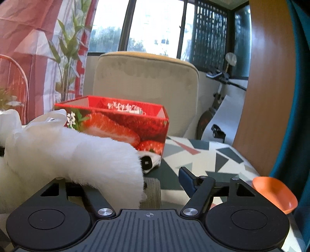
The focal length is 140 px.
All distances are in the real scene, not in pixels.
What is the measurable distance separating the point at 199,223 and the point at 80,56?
3.421 ft

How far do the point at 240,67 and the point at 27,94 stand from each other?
2173 millimetres

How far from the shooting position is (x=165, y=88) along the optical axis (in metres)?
0.518

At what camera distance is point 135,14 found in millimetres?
1463

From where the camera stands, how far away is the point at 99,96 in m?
0.537

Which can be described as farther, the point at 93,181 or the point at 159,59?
the point at 159,59

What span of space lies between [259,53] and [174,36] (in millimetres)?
1525

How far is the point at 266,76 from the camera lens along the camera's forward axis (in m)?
0.418

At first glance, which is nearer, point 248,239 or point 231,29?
point 248,239

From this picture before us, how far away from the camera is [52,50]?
0.525 metres

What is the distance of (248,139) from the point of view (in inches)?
20.98

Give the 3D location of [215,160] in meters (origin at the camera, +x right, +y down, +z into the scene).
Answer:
(0.228, 0.083, 0.448)

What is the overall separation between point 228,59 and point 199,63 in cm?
43.6

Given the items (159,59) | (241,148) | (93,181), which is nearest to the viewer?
(93,181)

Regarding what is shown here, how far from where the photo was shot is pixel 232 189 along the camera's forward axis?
0.070 m

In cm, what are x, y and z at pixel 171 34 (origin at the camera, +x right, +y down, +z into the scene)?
(31.8, -136.3, 159.1)

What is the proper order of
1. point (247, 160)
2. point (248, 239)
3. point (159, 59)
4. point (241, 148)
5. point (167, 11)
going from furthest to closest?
point (167, 11) → point (241, 148) → point (247, 160) → point (159, 59) → point (248, 239)

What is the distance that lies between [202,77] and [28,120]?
1871mm

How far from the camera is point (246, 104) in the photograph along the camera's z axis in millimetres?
570

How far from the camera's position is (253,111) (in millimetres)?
514

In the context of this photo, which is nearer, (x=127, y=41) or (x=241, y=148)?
(x=241, y=148)

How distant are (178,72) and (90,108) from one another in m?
0.333

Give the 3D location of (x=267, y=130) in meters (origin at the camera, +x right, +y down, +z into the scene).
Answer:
(0.461, -0.018, 0.415)
